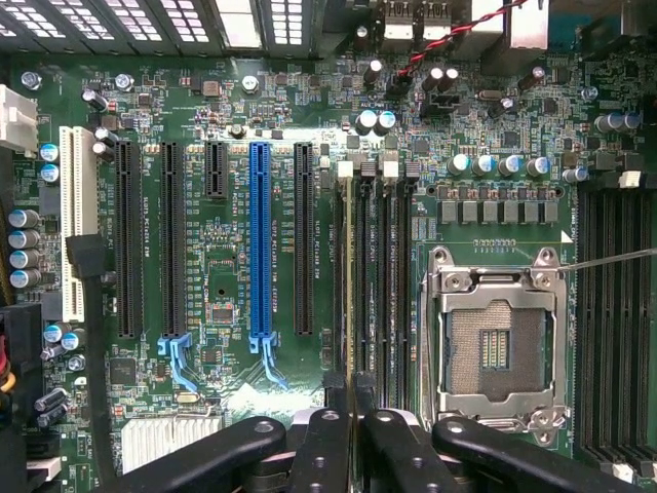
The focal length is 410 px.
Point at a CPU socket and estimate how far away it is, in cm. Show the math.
Pixel: (494, 320)
Edge pixels: (426, 345), (565, 346)
Span in the image = √((565 − 426)² + (346 − 345)²) = 139 px
True span ≈ 7.2 cm
Depth = focal length × true span ÷ span in the image = 410 × 7.2 ÷ 139 = 21.2 cm
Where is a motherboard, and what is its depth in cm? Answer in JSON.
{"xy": [304, 220], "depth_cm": 19.4}
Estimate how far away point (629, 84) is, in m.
0.207
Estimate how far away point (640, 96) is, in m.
0.207
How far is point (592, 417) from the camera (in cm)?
20.7
